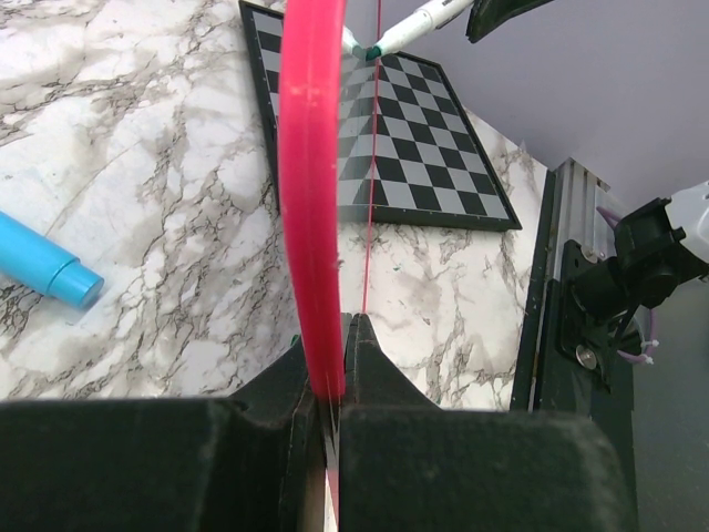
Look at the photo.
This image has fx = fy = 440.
[request] does the camera sit more than 0.9 m from the spot at (554, 81)
1. No
2. Yes
[reply] 1
[request] What's the depth to the spot at (45, 275)?
1. 0.134 m
2. 0.066 m
3. 0.270 m
4. 0.033 m
[reply] 3
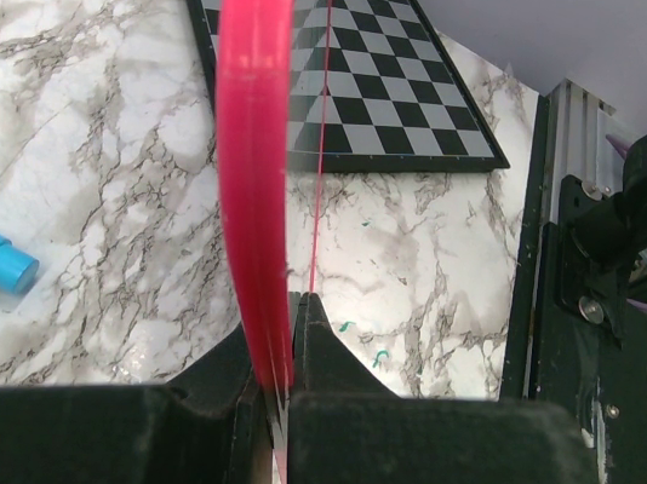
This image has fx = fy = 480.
[request] does the camera sit more than 0.7 m from the spot at (359, 255)
1. No
2. Yes
[reply] 1
[request] What's the depth to the spot at (189, 259)?
1. 0.344 m
2. 0.718 m
3. 1.037 m
4. 0.497 m
[reply] 1
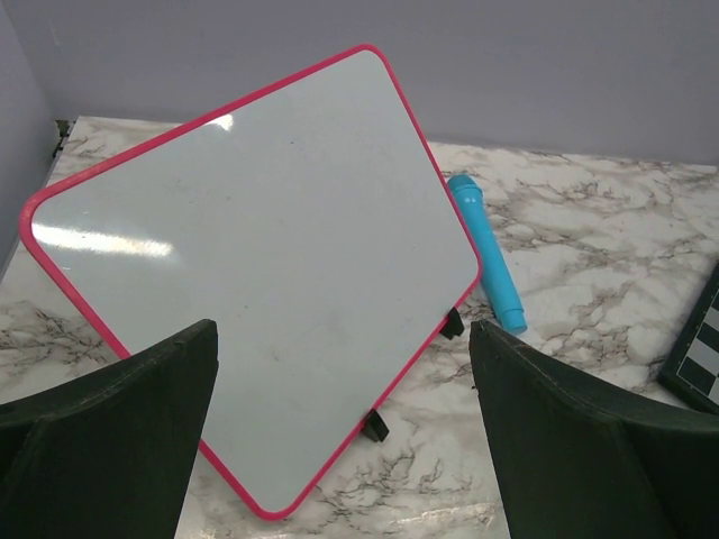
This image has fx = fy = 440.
[request] does the camera sit more than 0.5 m from the spot at (674, 227)
1. Yes
2. No
[reply] 1
[request] What's the depth to the spot at (64, 439)?
1. 0.072 m
2. 0.212 m
3. 0.124 m
4. 0.042 m
[reply] 1
